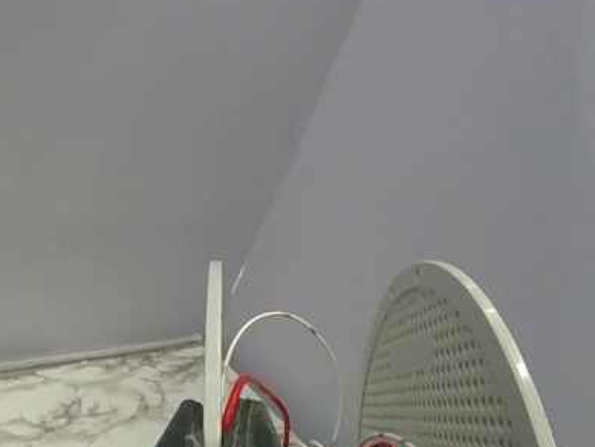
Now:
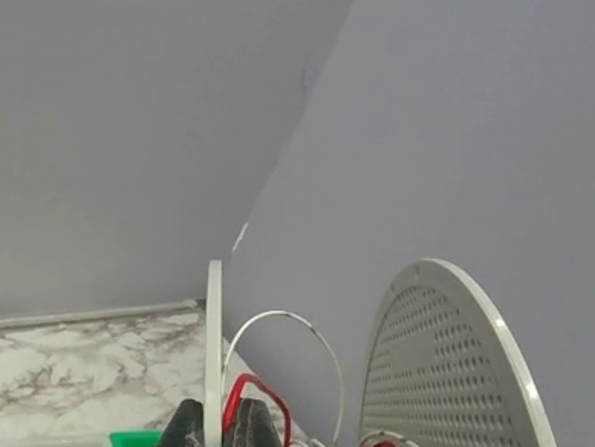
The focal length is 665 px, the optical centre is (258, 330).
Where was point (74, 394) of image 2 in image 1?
[102, 422]
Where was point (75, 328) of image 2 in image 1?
[97, 364]
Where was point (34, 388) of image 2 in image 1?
[67, 418]
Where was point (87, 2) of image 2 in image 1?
[109, 80]
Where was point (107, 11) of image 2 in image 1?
[126, 86]
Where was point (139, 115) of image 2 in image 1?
[152, 172]
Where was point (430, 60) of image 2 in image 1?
[403, 113]
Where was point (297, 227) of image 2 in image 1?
[293, 263]
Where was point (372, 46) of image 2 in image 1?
[352, 102]
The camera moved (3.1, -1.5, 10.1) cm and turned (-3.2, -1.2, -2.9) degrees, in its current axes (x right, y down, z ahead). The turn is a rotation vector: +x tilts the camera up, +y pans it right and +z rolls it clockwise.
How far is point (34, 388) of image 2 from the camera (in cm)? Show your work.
Match in image 1: (67, 418)
Lens distortion: small
With the camera's turn undone = (67, 418) rotated by (3.2, 1.2, 2.9) degrees = (80, 371)
Disparity in x = 80 - 34 = 46 px
Pixels from centre = 80 - 258 = -178 px
Depth = (focal length * move right - pixels from centre * move ahead) / disparity = (665 * 3.1 - (-178) * 10.1) / 46 = (2061.5 - (-1797.8)) / 46 = 3859.3 / 46 = 83.9 cm
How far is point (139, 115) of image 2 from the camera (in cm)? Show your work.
Match in image 1: (152, 172)
Lens distortion: small
With the camera's turn undone = (152, 172) rotated by (3.2, 1.2, 2.9) degrees = (174, 128)
Disparity in x = 174 - 139 = 35 px
Pixels from centre = 174 - 258 = -84 px
Depth = (focal length * move right - pixels from centre * move ahead) / disparity = (665 * 3.1 - (-84) * 10.1) / 35 = (2061.5 - (-848.4)) / 35 = 2909.9 / 35 = 83.1 cm
